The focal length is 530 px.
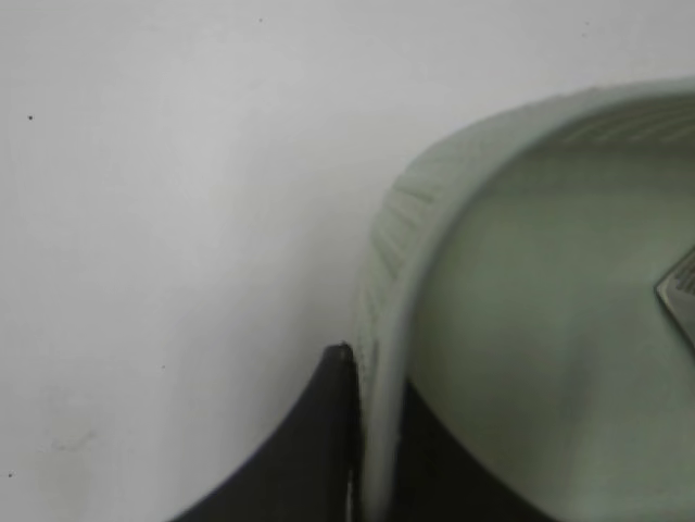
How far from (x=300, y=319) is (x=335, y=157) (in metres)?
0.069

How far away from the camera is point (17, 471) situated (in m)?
0.219

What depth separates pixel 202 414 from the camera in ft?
0.737

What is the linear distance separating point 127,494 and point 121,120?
154mm

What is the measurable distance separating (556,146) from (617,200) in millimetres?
29

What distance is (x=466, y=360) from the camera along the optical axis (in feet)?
0.595

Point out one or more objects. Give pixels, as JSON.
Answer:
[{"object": "basket wall", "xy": [418, 218]}]

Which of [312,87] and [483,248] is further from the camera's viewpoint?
[312,87]

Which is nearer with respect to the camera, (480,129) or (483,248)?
(483,248)

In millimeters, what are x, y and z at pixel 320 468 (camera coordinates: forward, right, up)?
(73, -4, -30)

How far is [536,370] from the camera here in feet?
0.606

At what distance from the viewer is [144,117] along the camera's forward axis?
0.694ft

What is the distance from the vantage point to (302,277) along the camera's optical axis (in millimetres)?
223

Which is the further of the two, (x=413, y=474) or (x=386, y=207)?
(x=386, y=207)

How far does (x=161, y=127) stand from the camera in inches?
8.37

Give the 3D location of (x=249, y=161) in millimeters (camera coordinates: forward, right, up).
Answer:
(217, -41, 34)

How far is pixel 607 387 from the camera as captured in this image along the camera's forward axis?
18.9 centimetres

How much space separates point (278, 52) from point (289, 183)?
0.170ft
